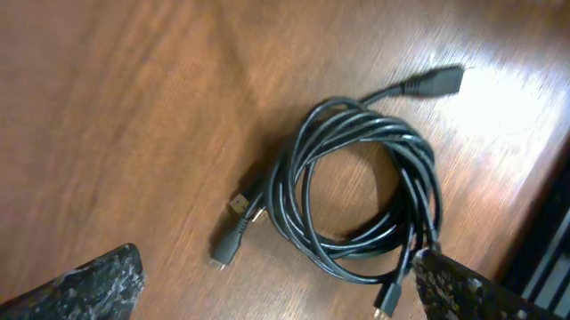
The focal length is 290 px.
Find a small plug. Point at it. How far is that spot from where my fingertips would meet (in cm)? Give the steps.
Where the fingertips would meet: pixel (282, 262), depth ~ 9.5 cm
Small plug: pixel (436, 84), depth ~ 21.2 cm
Forward = object depth - fingertip depth = 21.2 - 9.5 = 11.7 cm
Right of the fingertips ~ 11.3 cm
Down from the fingertips ~ -9.0 cm
Total distance = sqrt(forward**2 + right**2 + down**2) = sqrt(11.7**2 + 11.3**2 + (-9.0)**2) = 18.6 cm
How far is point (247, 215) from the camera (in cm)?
20.3
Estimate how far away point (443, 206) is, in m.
0.23
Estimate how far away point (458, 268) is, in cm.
7.9
